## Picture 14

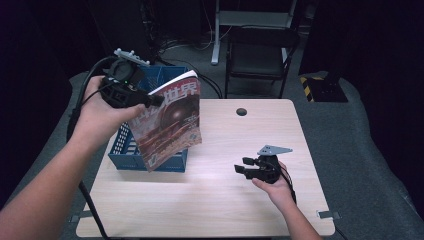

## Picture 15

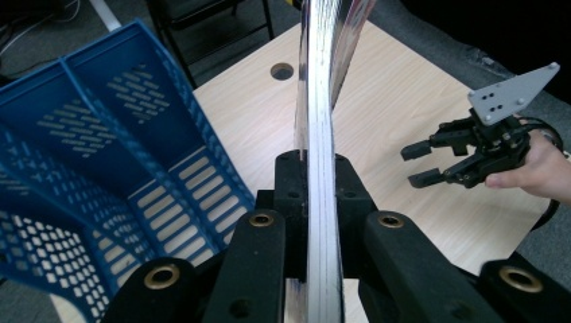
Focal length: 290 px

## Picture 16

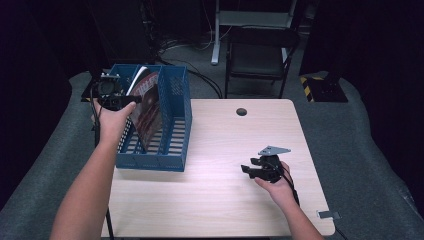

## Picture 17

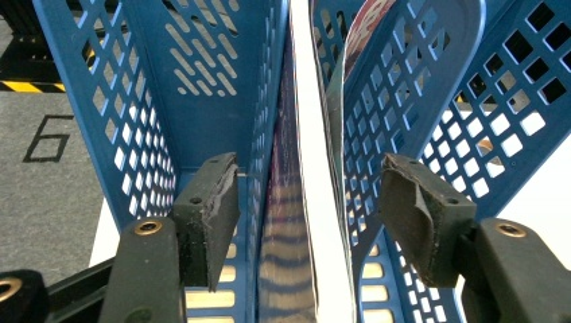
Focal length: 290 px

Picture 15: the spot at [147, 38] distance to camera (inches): 12.4
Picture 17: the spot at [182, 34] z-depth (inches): 7.9
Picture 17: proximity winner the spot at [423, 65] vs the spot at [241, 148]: spot at [423, 65]
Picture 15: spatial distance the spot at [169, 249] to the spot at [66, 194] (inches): 7.7
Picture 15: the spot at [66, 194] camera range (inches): 12.1
